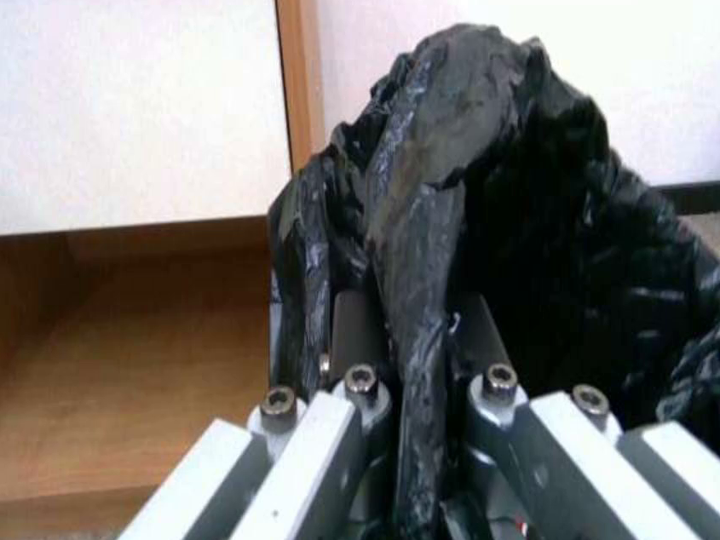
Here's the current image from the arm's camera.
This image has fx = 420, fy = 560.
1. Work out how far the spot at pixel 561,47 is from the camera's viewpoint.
Approximately 0.625 metres.
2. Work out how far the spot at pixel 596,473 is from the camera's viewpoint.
Approximately 0.066 metres.
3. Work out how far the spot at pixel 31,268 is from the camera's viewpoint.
Approximately 0.521 metres.
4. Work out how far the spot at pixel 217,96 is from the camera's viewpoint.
Approximately 0.226 metres.
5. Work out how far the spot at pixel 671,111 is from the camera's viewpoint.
Approximately 0.684 metres.
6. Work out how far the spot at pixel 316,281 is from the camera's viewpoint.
Approximately 0.130 metres.
